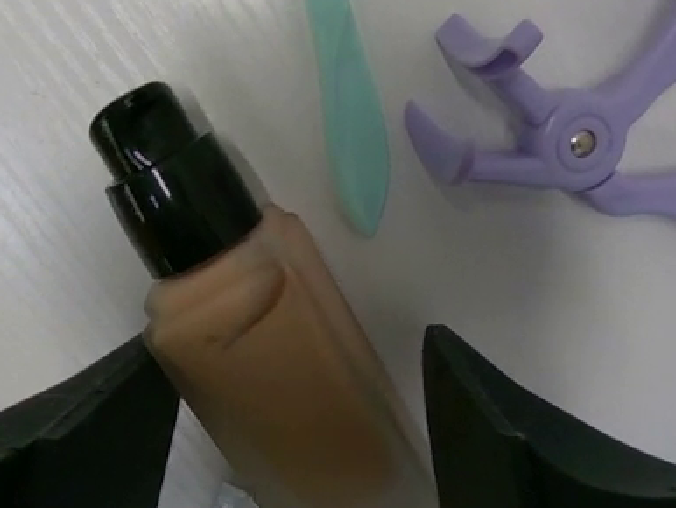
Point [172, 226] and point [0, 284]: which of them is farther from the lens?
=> It would be point [0, 284].
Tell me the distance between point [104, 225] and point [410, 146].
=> I get 65 millimetres.
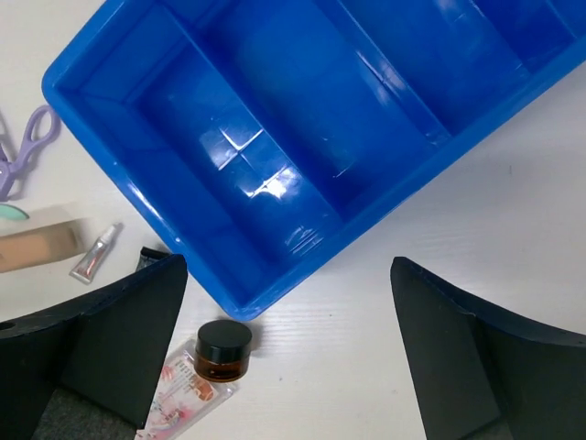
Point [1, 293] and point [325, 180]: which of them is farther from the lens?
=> It would be point [1, 293].
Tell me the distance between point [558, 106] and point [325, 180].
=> I get 176 millimetres.
